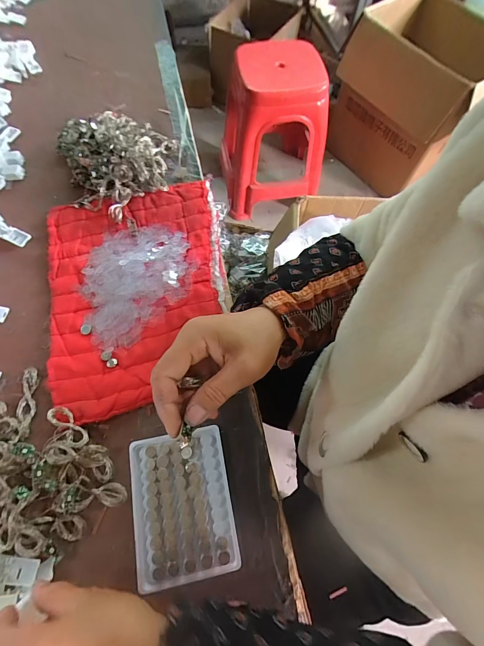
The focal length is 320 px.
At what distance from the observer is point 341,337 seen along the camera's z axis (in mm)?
293

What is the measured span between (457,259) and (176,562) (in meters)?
0.34

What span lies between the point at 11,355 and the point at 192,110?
1660 millimetres

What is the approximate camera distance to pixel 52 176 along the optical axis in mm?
487

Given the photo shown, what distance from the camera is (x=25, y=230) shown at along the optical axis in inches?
17.15

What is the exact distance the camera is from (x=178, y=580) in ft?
0.95

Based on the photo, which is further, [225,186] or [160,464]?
[225,186]

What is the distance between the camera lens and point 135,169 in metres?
0.47

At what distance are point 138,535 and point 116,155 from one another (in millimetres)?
486

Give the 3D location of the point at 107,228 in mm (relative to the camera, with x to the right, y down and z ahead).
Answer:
(-185, -131, 440)

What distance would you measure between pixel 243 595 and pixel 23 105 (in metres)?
0.78

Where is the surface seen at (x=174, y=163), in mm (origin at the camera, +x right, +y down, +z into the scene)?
(-107, -253, 507)

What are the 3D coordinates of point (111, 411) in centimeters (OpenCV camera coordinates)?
(-14.2, 9.6, 34.6)

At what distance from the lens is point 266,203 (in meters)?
1.31

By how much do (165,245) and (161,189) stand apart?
101 mm

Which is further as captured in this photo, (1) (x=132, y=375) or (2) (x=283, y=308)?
(1) (x=132, y=375)

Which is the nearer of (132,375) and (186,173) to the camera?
(132,375)

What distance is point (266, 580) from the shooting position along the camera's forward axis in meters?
0.30

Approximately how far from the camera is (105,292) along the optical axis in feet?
1.30

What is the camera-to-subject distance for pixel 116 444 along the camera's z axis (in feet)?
1.12

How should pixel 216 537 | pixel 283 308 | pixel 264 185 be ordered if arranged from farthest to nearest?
1. pixel 264 185
2. pixel 216 537
3. pixel 283 308

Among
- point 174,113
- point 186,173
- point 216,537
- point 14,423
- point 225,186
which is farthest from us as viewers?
point 225,186

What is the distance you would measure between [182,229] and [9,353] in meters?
0.26
